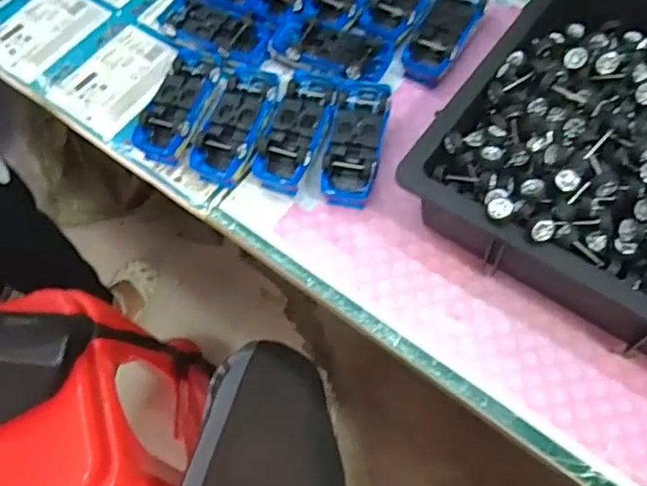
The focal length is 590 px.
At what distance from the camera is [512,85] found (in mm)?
516

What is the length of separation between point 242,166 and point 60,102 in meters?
0.258

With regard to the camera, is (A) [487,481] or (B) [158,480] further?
(A) [487,481]

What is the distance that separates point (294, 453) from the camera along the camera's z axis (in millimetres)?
614

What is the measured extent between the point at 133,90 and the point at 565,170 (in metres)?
0.490

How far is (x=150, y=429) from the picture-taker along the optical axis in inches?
48.76

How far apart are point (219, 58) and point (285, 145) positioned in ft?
0.506

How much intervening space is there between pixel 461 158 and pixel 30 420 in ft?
1.920

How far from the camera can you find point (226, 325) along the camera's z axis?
1320 mm

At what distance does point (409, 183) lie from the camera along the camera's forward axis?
47.5cm

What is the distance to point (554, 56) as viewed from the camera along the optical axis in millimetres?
522

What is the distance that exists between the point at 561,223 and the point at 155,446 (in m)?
1.048

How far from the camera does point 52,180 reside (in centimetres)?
111.9

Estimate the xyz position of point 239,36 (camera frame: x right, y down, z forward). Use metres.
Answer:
(-0.097, -0.238, 0.675)

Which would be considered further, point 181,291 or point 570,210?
point 181,291

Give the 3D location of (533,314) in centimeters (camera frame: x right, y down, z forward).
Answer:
(18.4, 6.3, 51.4)

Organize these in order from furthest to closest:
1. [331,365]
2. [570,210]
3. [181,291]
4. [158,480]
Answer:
[181,291], [331,365], [158,480], [570,210]

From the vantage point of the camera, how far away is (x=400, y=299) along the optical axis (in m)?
0.536

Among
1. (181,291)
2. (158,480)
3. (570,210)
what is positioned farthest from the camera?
(181,291)

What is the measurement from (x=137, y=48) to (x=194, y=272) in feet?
2.569

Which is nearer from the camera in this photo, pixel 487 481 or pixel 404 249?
pixel 404 249

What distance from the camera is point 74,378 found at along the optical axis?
2.379ft

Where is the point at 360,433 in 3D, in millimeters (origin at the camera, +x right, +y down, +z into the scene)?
(74, 379, 1173)
